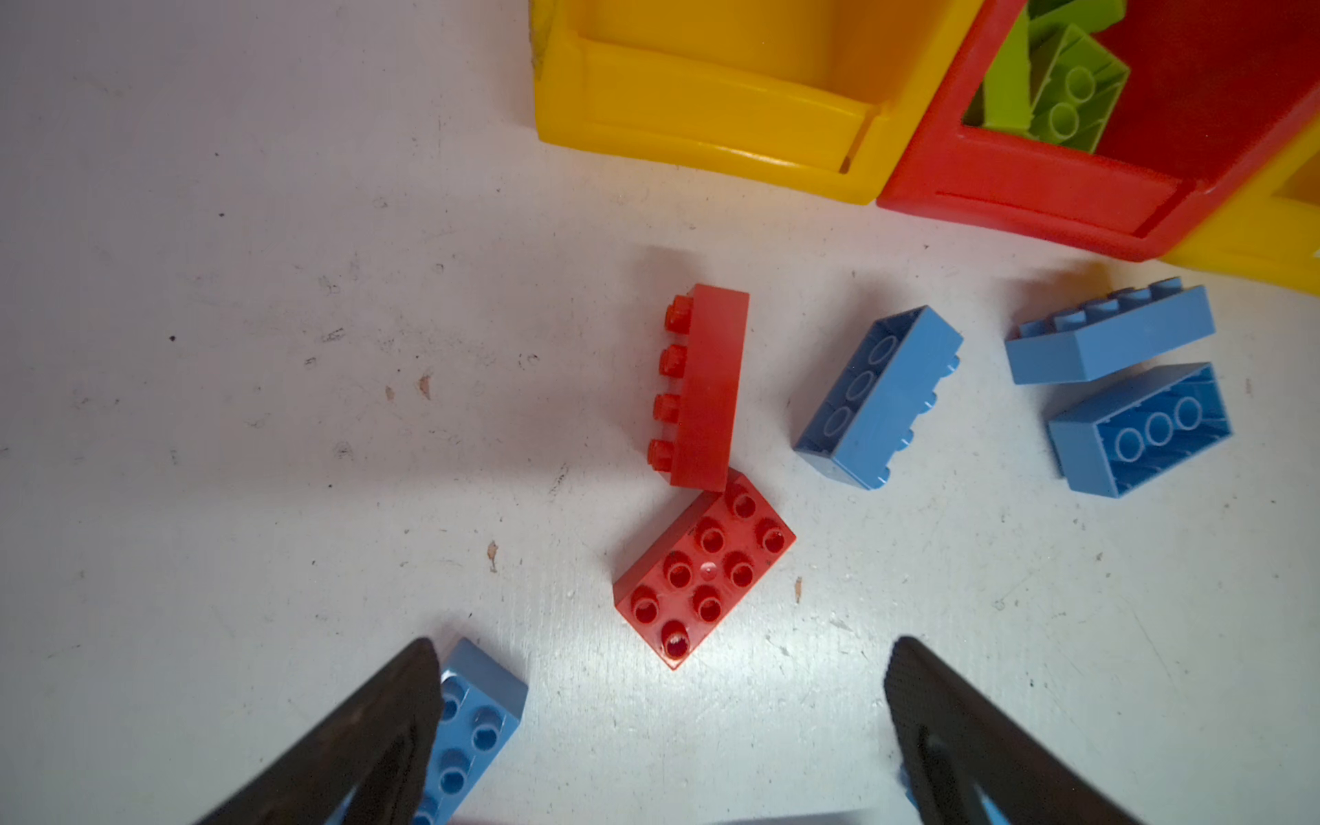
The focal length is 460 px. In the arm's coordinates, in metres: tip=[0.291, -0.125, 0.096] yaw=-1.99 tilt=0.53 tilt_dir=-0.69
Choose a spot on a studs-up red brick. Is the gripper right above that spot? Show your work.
Studs-up red brick: pixel (703, 568)
Going straight down, the gripper lands at: (624, 554)
Gap right in the picture ~ 0.027 m
Gap up in the picture ~ -0.001 m
Picture right, in the arm's axes = (cos(yaw), sin(yaw)) = (cos(-1.99), sin(-1.99)) = (-0.407, -0.913)
Picture up, in the arm's axes = (-sin(yaw), cos(yaw)) = (0.913, -0.407)
Move = gap right * picture right + gap up * picture up = 0.027 * (-0.407, -0.913) + (-0.001) * (0.913, -0.407) = (-0.012, -0.024) m
Target = tip + move = (0.291, -0.125) + (-0.012, -0.024) = (0.279, -0.149) m
Distance to move = sqrt((-0.012)**2 + (-0.024)**2) = 0.027 m
Lined up (within 0.02 m)? 0.027 >= 0.02, so no
